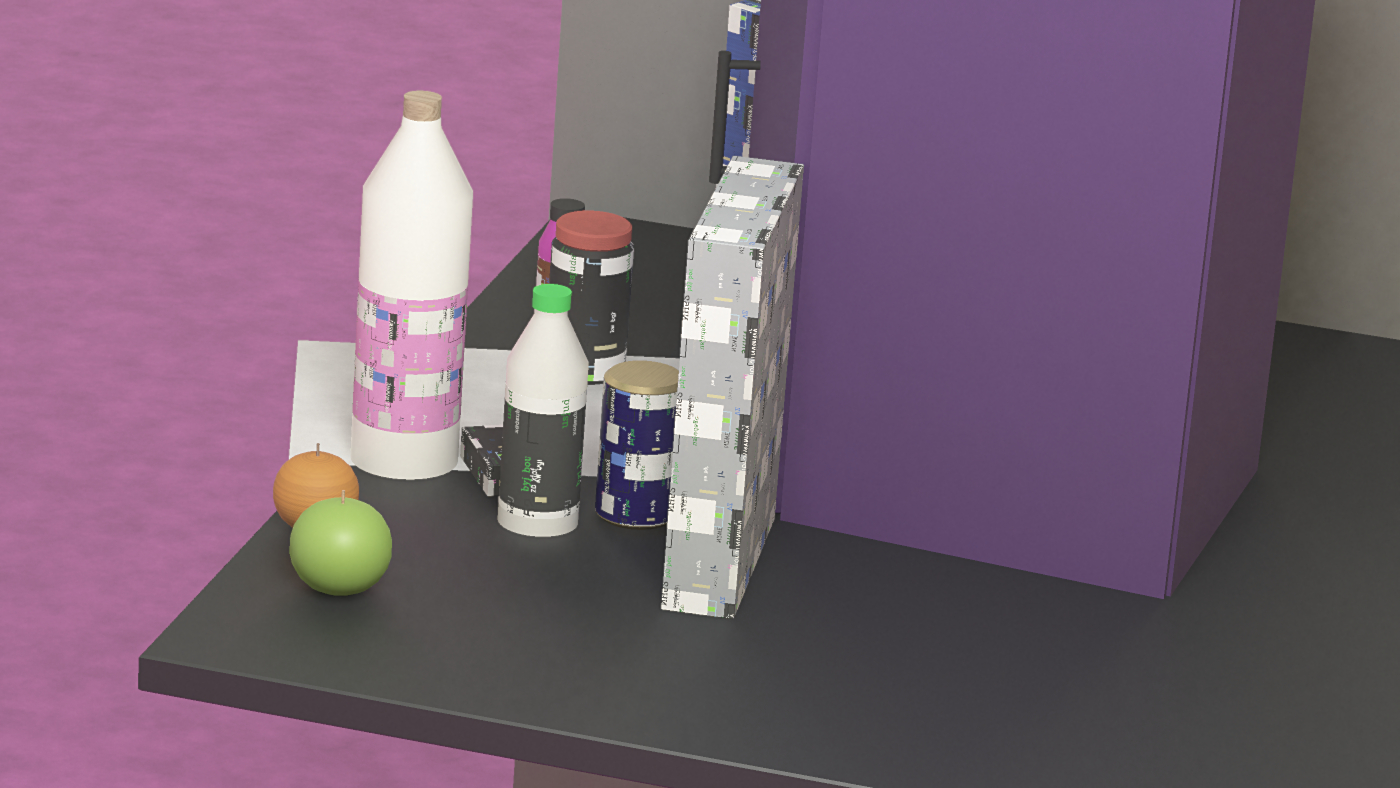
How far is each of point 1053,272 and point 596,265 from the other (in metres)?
0.501

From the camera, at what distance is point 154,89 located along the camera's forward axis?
7.395 m

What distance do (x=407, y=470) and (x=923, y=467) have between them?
1.380 feet

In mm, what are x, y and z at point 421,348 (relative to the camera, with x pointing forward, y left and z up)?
(3816, 223, 36)

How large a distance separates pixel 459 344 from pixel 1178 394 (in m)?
0.587

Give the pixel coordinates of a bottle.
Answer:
(544, 421)

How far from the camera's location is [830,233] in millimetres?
3736

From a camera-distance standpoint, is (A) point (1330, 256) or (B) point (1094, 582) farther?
(A) point (1330, 256)

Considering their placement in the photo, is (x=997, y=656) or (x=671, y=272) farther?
(x=671, y=272)

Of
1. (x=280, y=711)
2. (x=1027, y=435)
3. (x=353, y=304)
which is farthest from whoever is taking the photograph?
(x=353, y=304)

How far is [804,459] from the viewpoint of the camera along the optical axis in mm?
3808

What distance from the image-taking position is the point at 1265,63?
12.156 feet

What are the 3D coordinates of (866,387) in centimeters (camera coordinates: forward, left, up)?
(376.9, -13.1, 0.5)

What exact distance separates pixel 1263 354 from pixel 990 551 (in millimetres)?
320

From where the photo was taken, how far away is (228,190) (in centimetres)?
698.8

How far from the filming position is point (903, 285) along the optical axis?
12.234 ft

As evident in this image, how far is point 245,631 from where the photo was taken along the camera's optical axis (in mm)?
3566

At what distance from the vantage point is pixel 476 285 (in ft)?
21.962

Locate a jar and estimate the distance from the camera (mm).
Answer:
[596, 283], 4036 mm
